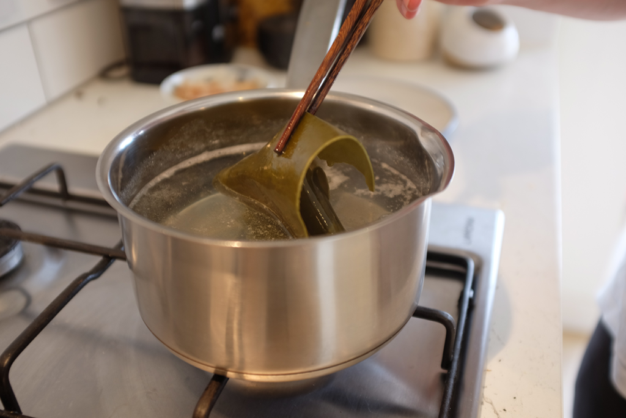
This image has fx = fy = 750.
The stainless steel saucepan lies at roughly 14 inches from the camera.
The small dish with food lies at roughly 28 inches from the camera.
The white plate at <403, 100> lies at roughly 27 inches from the camera.
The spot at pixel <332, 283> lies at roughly 14 inches from the camera.
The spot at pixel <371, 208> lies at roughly 19 inches from the camera.
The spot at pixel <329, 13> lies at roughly 19 inches from the camera.
